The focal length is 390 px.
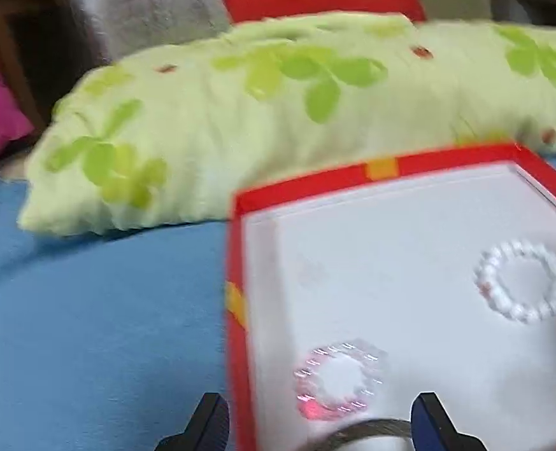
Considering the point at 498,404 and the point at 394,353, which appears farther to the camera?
the point at 394,353

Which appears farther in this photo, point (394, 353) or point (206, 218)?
point (206, 218)

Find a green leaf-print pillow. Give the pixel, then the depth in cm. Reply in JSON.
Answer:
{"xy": [317, 106], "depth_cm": 32.2}

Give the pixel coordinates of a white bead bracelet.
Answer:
(523, 282)

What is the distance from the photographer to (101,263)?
1.148 ft

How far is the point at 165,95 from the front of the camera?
0.34 m

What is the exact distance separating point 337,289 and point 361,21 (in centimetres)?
53.8

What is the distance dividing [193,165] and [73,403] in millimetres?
207

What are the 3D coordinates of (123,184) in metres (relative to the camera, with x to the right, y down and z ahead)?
(-0.134, -0.040, 0.321)

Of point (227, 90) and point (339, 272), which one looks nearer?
point (339, 272)

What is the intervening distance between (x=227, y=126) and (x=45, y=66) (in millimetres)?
743

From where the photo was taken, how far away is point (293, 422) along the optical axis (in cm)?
17.4

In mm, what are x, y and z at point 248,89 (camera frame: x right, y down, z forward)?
(-27, -119, 325)

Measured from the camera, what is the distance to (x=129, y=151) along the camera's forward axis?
1.060 feet

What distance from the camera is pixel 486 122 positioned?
1.020 ft

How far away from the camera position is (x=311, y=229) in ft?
0.99

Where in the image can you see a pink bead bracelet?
(339,382)

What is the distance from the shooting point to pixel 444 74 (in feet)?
1.00

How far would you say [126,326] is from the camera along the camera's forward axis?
267mm

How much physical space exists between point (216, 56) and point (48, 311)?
28.8 centimetres
